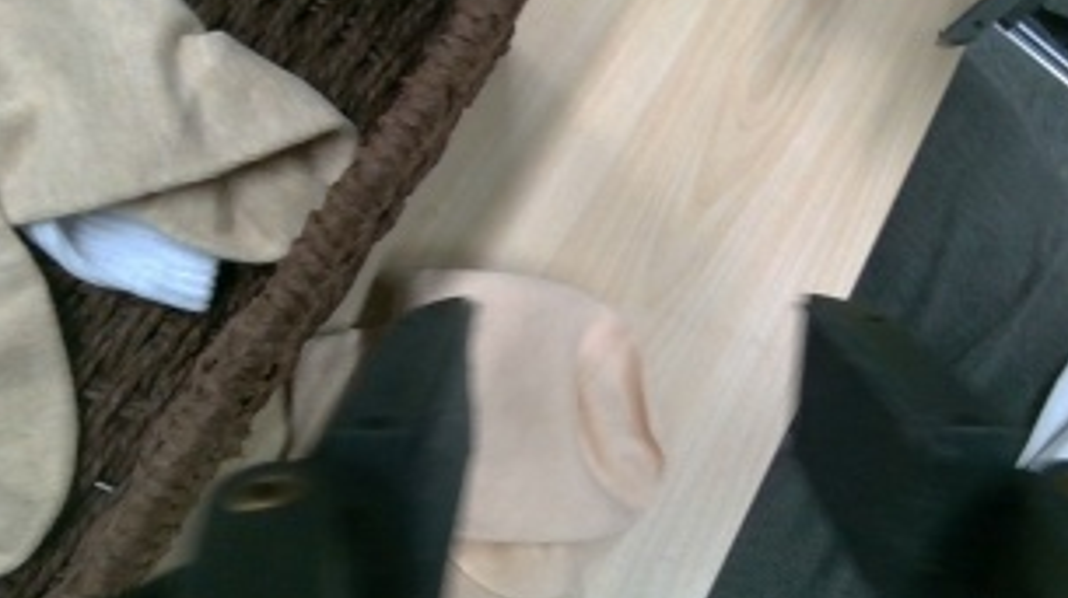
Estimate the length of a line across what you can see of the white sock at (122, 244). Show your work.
Actual span: about 2.0 cm
Edge pixels: (108, 287), (131, 218)
Span in pixels = sqrt((131 - 108)^2 + (287 - 218)^2) = 73 px
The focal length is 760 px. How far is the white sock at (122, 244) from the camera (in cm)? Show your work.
Depth = focal length * actual span / span in pixels = 760 * 2.0 / 73 = 20.8 cm
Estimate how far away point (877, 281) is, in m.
0.403
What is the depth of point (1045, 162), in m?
0.416
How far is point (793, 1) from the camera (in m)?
0.305
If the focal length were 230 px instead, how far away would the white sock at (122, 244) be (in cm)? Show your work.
Depth = focal length * actual span / span in pixels = 230 * 2.0 / 73 = 6.3 cm
